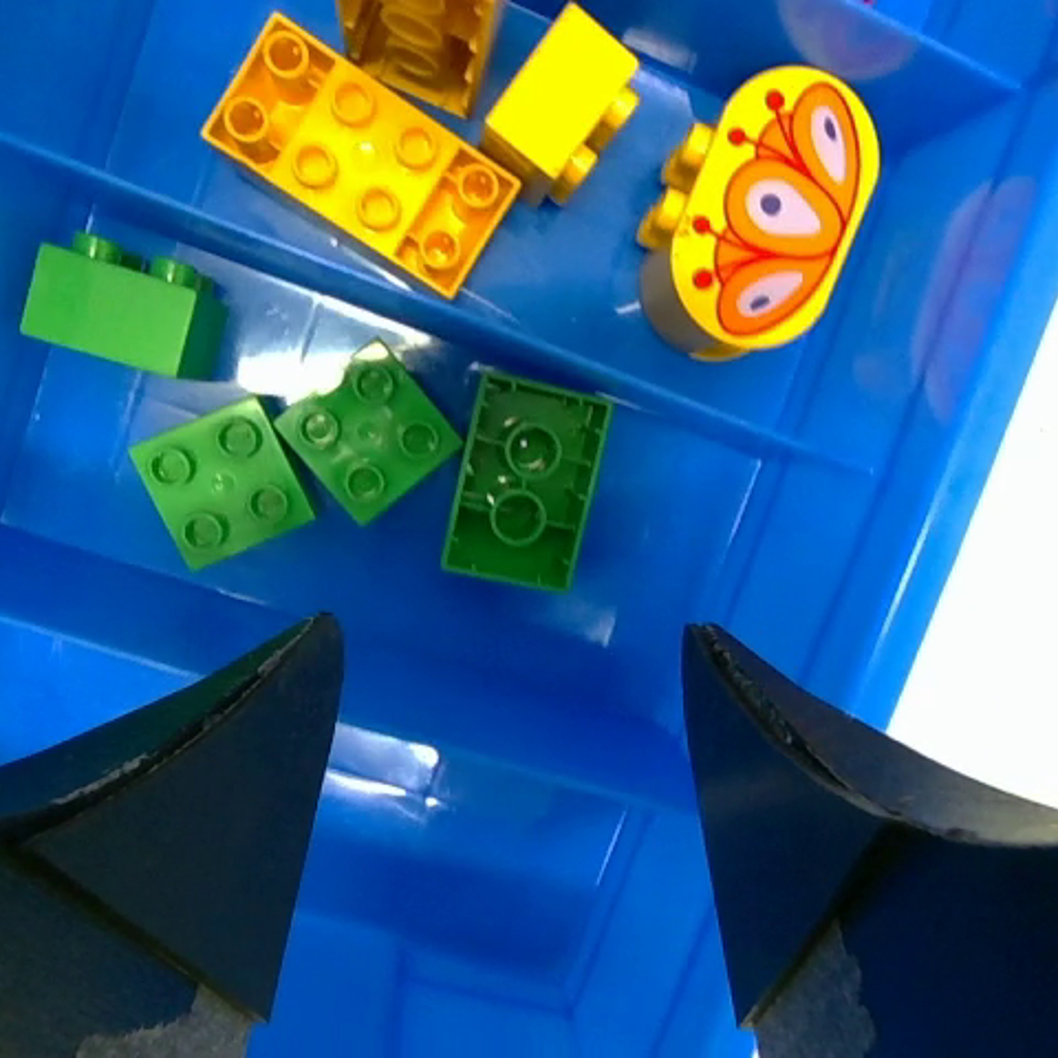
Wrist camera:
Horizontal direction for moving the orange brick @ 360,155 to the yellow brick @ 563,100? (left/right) Right.
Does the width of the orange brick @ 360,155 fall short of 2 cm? No.
